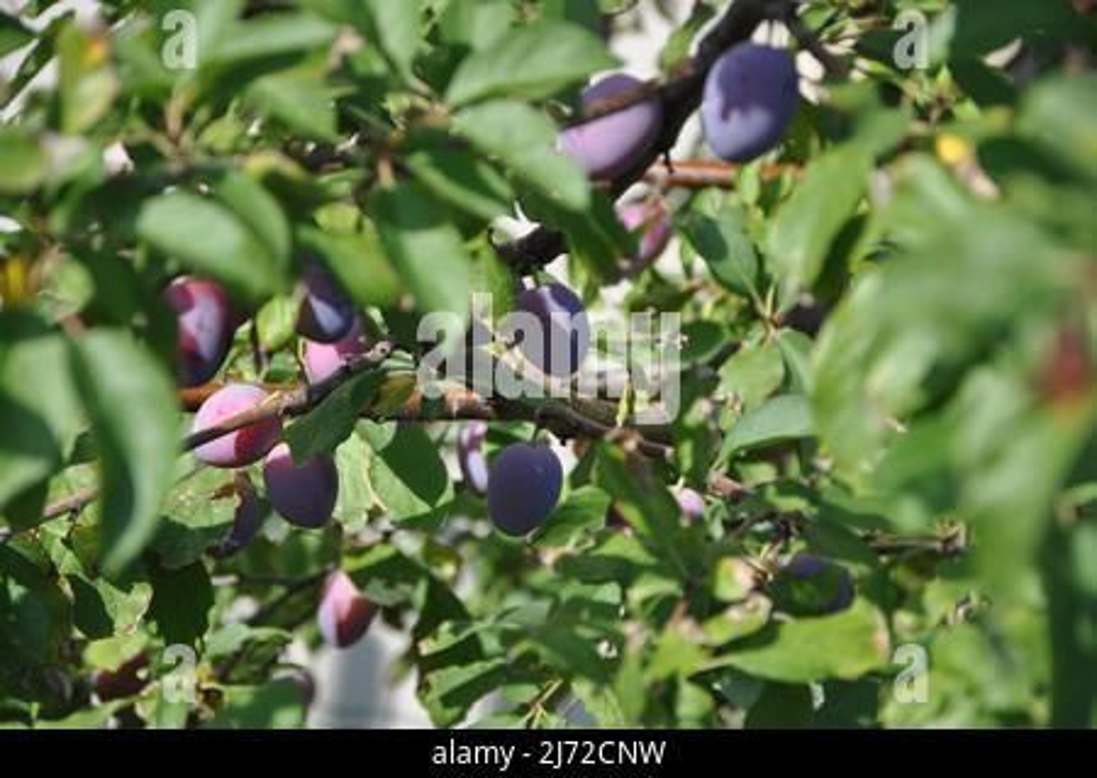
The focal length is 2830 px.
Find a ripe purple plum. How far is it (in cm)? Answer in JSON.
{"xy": [749, 101], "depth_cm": 103.4}
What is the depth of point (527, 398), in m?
1.241
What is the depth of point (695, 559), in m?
1.012
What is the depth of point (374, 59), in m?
0.926
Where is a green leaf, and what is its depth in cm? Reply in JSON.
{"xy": [127, 437], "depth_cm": 83.5}
